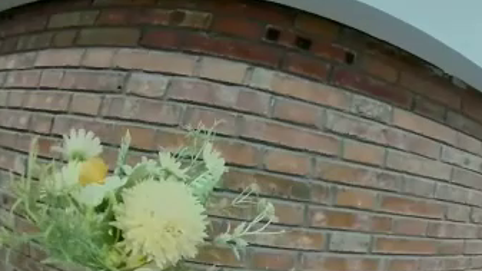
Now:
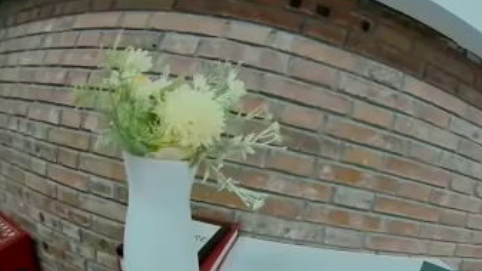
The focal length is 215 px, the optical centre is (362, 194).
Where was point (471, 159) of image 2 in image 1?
[464, 187]
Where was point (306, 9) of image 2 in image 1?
[285, 41]
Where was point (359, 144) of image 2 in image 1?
[352, 185]
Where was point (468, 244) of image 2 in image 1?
[467, 270]
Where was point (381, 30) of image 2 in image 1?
[365, 62]
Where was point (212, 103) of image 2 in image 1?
[186, 194]
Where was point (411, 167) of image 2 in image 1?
[406, 202]
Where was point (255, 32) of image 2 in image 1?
[230, 69]
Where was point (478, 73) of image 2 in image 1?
[464, 99]
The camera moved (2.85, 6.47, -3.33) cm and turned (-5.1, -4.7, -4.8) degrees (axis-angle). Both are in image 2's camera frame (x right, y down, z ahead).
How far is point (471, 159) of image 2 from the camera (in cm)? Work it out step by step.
Same point in image 1: (464, 187)
Lens distortion: too large to triangulate
Estimated depth ≈ 68.3 cm
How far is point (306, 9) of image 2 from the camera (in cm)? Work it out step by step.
Same point in image 1: (285, 41)
Lens distortion: too large to triangulate
Estimated depth ≈ 44.5 cm
